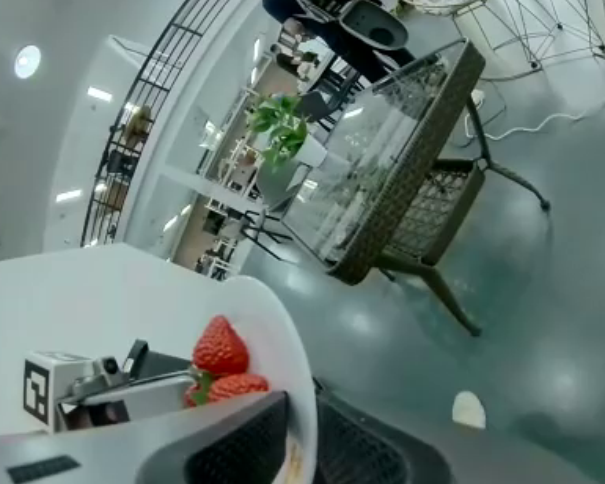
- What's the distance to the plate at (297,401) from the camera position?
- Somewhere near 0.09 meters.
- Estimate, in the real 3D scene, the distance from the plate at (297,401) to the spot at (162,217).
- Straight line: 5.40 meters.
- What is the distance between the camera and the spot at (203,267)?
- That's 5.06 meters.
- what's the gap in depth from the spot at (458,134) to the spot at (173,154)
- 3.08 meters.
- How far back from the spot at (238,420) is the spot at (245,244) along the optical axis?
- By about 4.50 meters.
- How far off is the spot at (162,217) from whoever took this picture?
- It's 4.60 meters away.
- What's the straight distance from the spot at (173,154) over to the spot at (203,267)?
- Estimated: 2.45 meters.
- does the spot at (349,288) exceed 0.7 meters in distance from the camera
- Yes.
